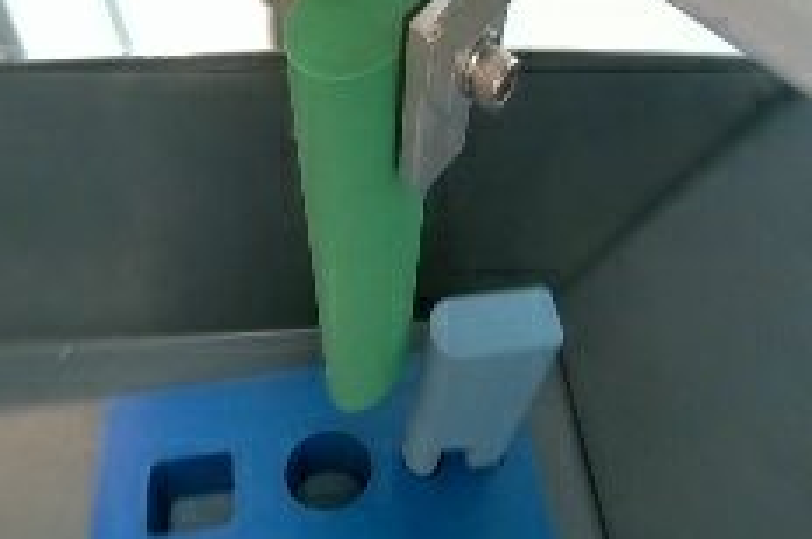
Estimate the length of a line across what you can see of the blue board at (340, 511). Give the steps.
True size: about 22.9 cm
Opposite edges: (96, 511), (544, 511)
Size in pixels = 544 - 96 = 448 px
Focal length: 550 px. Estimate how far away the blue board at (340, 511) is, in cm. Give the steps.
Distance = focal length * true size / size in pixels = 550 * 22.9 / 448 = 28.1 cm
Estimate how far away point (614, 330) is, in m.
0.35
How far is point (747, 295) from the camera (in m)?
0.30
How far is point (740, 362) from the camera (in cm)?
29.5
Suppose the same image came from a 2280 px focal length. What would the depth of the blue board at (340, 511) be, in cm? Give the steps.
Distance = focal length * true size / size in pixels = 2280 * 22.9 / 448 = 116.5 cm
